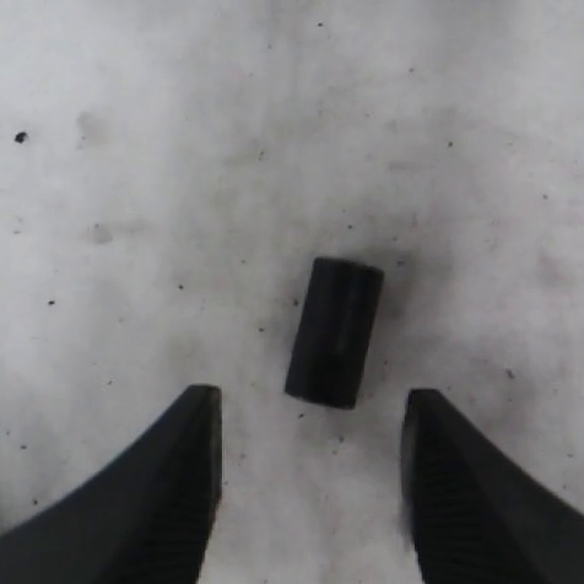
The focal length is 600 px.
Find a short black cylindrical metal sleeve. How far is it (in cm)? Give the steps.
Position in the image: (336, 333)
Opposite edges: (318, 404), (350, 261)
Apparent size = sqrt((350 - 318)^2 + (404 - 261)^2) = 147 px
Actual size ≈ 3.4 cm
Distance = focal length * actual size / apparent size = 600 * 3.4 / 147 = 13.9 cm
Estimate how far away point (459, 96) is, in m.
0.154
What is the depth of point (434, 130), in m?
0.154
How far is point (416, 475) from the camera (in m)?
0.109
